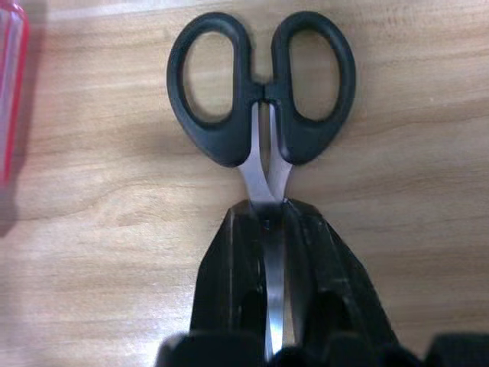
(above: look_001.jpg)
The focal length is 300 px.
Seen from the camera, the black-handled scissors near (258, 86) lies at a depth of 101 mm.
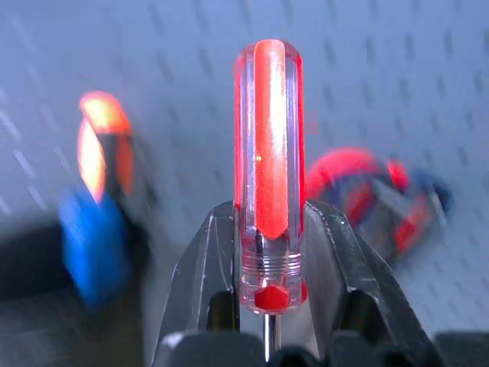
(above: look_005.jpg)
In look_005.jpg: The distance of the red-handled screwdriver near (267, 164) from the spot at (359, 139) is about 119 mm.
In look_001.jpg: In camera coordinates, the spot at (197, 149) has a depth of 112 mm.
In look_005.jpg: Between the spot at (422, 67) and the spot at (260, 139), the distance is 145 mm.
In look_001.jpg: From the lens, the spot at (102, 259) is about 113 mm away.
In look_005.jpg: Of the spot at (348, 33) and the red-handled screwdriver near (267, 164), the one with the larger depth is the spot at (348, 33).
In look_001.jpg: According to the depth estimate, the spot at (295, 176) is 106 mm from the camera.
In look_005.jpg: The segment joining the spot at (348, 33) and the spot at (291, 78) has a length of 106 mm.
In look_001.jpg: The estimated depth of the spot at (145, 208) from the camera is 113 mm.
